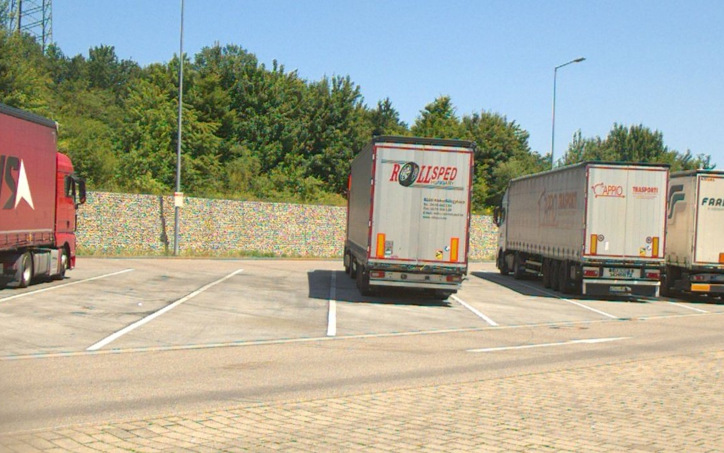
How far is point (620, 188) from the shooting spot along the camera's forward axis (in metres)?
32.2

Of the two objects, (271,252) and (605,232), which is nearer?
(605,232)

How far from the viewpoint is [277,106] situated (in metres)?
59.2

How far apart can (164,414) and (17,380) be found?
123 inches

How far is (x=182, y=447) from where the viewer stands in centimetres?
734

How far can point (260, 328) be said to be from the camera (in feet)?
63.8

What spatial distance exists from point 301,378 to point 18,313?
9.76 m

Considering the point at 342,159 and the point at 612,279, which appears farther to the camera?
the point at 342,159

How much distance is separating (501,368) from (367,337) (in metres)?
5.34

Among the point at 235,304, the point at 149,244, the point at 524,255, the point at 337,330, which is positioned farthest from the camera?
the point at 149,244

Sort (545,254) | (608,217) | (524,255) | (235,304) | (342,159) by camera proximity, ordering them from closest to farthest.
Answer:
(235,304) < (608,217) < (545,254) < (524,255) < (342,159)

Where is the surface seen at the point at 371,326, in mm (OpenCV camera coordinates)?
(175, 1868, 20839)

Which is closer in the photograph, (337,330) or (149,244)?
(337,330)

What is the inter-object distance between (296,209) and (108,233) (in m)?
11.4

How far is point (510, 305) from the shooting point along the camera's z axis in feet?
91.7

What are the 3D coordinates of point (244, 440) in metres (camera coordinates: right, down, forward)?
(-0.84, 1.45, 7.57)

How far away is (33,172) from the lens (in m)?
25.9

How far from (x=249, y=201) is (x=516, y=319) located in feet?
102

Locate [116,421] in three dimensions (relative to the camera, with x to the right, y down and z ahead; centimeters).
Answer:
(-186, 141, 805)

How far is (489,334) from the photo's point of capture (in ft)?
64.0

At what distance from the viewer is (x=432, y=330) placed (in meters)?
20.4

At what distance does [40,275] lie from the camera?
27298 mm

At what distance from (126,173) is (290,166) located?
10.4m
